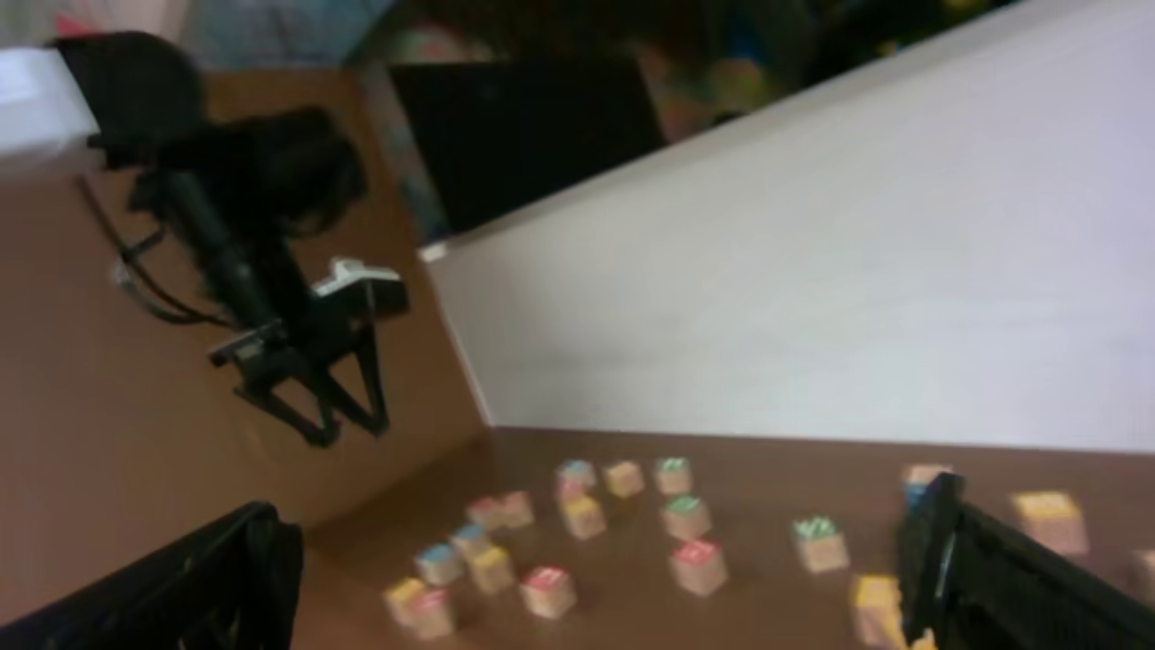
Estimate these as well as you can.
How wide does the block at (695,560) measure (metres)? ~0.044 metres
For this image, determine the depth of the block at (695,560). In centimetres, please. ~49.4 centimetres
